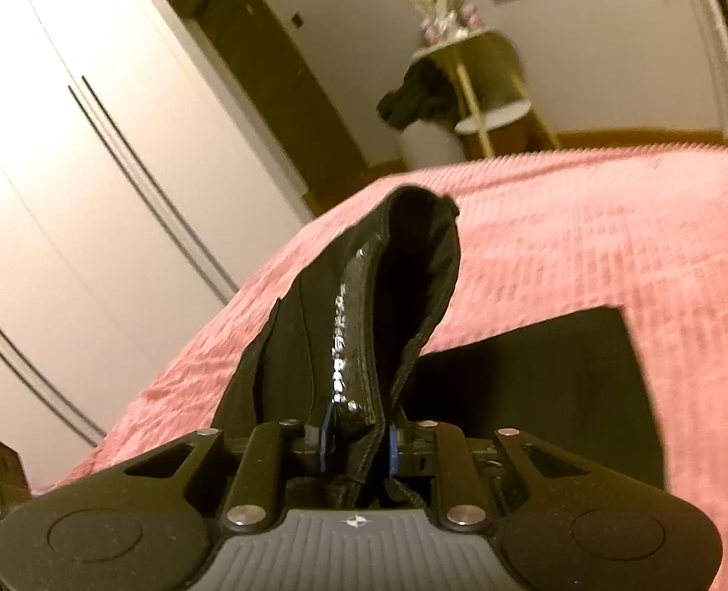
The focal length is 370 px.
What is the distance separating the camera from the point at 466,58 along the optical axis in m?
1.537

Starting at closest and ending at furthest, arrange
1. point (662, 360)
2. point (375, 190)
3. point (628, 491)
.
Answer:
point (628, 491) → point (662, 360) → point (375, 190)

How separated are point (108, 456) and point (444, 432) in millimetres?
673

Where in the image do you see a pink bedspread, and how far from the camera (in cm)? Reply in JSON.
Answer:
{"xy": [601, 241], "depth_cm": 32.5}

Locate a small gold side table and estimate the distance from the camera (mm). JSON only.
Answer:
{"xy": [481, 82], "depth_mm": 1675}

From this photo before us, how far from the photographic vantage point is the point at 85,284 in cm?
114.9

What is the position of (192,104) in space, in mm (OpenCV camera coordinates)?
(-705, -814, 1317)

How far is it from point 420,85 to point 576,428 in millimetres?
1933

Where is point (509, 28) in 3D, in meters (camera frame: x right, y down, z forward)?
(0.716, -1.335, 1.417)

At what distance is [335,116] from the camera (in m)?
2.667

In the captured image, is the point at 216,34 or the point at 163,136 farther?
the point at 216,34

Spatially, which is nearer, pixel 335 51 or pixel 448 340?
pixel 448 340

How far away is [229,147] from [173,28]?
2.211 ft

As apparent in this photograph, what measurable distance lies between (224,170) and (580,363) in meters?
1.535

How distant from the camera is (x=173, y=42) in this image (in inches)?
47.21

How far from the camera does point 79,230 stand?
1.111 metres

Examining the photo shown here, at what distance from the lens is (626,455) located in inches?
6.58

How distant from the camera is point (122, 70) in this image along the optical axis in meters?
1.093

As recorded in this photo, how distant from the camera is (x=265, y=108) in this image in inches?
119.05
